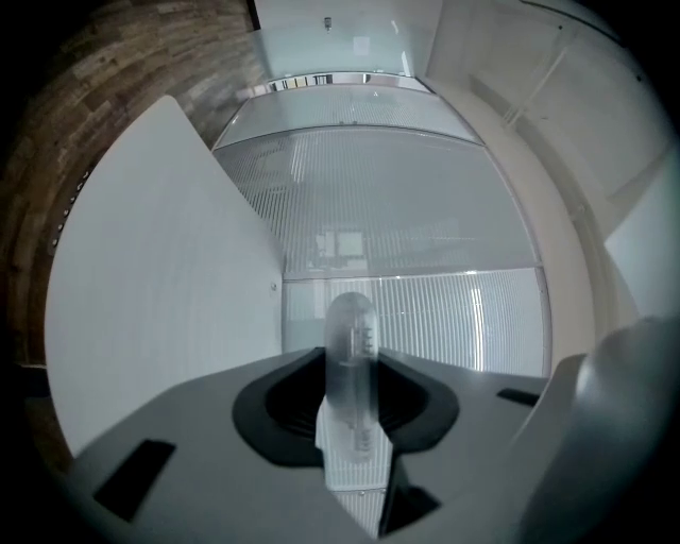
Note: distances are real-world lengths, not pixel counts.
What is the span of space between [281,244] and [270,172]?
469 millimetres

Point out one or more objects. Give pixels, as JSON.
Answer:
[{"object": "table", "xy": [159, 277]}, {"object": "calculator", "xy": [350, 334]}]

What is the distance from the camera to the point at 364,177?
0.736 metres

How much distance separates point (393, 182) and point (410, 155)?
271mm

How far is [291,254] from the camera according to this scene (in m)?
0.648

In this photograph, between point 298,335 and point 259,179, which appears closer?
point 298,335

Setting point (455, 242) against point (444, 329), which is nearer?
point (444, 329)

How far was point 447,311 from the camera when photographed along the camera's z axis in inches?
23.15

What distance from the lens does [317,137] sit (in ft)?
2.679

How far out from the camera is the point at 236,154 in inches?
31.87

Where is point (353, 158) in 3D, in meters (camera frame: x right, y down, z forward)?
(0.069, -0.612, 0.768)

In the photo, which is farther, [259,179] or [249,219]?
[259,179]

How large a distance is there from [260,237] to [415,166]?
877 millimetres

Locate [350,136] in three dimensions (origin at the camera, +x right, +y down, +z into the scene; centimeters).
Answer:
(5.9, -82.8, 81.4)

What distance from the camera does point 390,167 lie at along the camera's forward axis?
2.471ft

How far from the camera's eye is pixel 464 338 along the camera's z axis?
557mm

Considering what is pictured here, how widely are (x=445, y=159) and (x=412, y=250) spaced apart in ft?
2.330

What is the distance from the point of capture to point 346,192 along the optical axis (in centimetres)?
71.6
